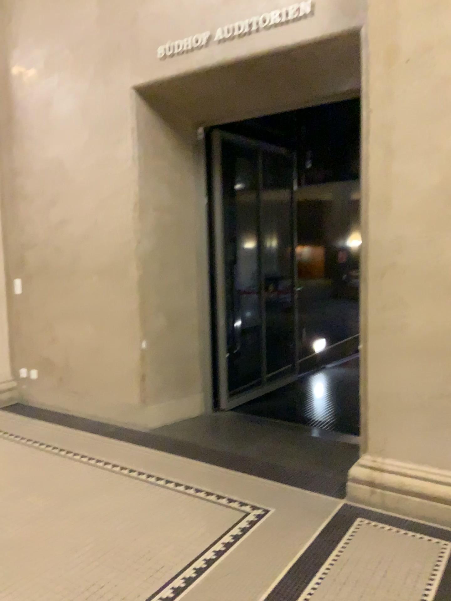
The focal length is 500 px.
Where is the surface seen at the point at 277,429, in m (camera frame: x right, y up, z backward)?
(0.43, -1.10, -4.08)

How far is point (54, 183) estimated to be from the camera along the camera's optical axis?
4.53 m

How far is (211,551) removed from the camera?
2.41 meters

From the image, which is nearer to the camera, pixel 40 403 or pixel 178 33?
pixel 178 33

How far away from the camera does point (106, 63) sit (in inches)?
160

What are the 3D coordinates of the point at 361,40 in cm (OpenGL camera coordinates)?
(77, 143, -283)

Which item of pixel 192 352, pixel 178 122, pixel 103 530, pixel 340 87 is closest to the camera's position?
pixel 103 530

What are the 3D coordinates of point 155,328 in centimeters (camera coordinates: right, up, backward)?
(-58, -29, -418)

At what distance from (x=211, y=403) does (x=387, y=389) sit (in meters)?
2.12

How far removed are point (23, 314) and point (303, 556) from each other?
365 cm

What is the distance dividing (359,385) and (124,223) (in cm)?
226

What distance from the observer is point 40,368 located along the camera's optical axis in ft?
16.0

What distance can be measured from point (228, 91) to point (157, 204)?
3.39 feet

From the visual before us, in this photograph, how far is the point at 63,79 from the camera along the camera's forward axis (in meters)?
4.34

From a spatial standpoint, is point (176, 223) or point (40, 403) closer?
point (176, 223)

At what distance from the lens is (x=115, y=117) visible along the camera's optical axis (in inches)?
160

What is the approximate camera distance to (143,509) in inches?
112

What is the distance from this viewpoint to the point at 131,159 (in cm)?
398

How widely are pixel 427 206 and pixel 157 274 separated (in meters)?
2.25

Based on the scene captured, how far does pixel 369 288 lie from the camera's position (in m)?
2.84

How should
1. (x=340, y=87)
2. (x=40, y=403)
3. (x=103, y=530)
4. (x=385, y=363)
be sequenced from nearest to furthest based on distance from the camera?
(x=103, y=530)
(x=385, y=363)
(x=340, y=87)
(x=40, y=403)

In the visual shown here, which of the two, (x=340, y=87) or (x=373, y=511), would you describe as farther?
(x=340, y=87)

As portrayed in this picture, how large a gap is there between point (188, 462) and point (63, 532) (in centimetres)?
101
